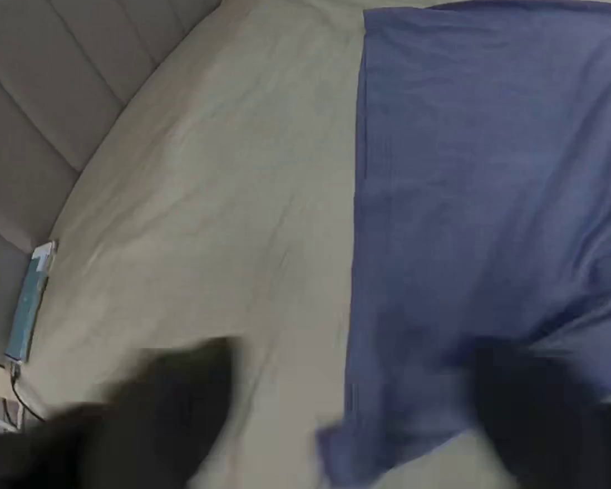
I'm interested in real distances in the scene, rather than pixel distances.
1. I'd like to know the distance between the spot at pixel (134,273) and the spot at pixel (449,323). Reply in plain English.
The spot at pixel (134,273) and the spot at pixel (449,323) are 0.258m apart.
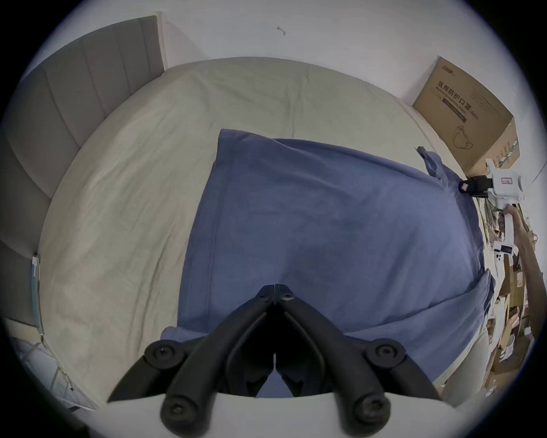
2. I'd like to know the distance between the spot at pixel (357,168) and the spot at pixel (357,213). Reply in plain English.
The spot at pixel (357,168) and the spot at pixel (357,213) are 0.075m apart.
